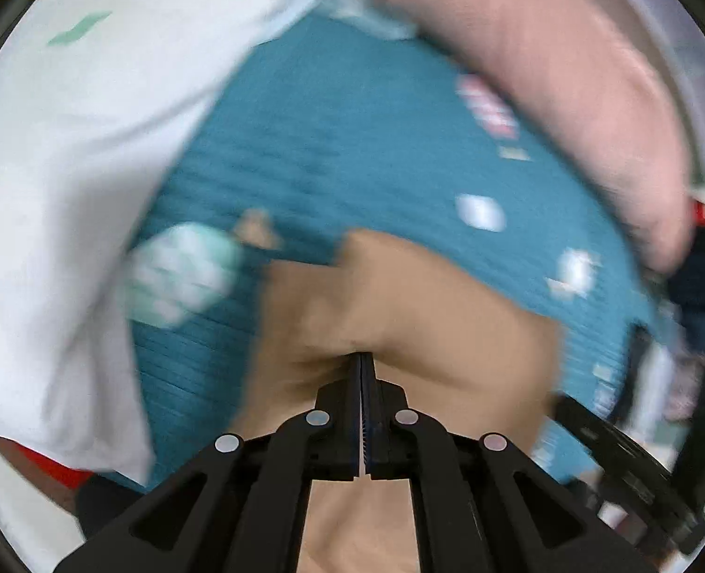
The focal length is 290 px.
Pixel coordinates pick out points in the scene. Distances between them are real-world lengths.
**Question:** For the log: distance between pixel x=451, y=209 and pixel x=332, y=126? Roughly is fine.
**Answer:** Around 15 cm.

**Question:** Between pixel x=235, y=338 and pixel x=504, y=230, which is at greater depth?
**Answer:** Pixel x=504, y=230.

**Question:** Please tell me the depth of pixel x=332, y=126 as seen from the camera. Roughly is fine.
**Answer:** 24 cm or so.

**Question:** Check whether the distance from the camera to pixel x=277, y=183 is below 50 cm. Write 1 for yes and 0 for no.
**Answer:** 1

